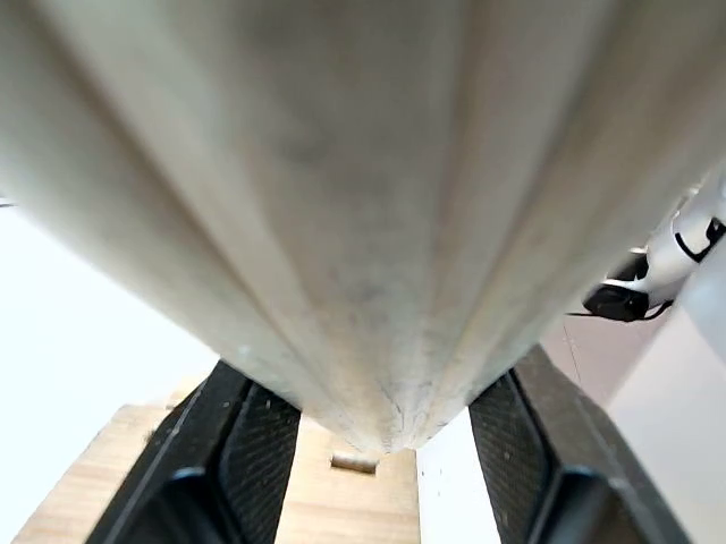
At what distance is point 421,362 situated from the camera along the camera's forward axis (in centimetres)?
6.2

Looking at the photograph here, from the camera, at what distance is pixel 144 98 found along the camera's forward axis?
0.036 meters

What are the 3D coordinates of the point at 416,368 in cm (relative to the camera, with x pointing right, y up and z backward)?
(0.8, -1.4, -6.4)

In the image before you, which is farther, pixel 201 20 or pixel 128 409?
pixel 128 409

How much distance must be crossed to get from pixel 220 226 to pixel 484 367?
0.052 m

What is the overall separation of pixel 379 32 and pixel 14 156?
43 mm

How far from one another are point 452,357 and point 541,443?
1.9 centimetres

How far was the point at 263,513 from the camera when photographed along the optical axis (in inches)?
2.63

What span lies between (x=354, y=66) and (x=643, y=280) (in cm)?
47.0

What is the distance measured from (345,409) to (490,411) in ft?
0.101

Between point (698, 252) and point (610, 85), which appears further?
point (698, 252)

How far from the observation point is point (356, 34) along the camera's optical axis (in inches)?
1.24

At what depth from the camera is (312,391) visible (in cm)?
6.9

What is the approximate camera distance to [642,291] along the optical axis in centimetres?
39.2

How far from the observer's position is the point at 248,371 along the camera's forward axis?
64 mm

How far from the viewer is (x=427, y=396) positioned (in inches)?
2.81

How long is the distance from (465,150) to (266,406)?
0.057 metres

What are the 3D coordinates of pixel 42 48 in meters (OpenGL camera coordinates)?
(-0.034, 0.025, -0.034)

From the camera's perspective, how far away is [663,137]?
0.130 feet

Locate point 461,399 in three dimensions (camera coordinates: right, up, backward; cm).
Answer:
(2.0, -2.3, -7.6)

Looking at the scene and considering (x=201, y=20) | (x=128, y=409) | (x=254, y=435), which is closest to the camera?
(x=201, y=20)

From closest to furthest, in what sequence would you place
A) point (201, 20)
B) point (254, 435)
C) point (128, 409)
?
point (201, 20) < point (254, 435) < point (128, 409)
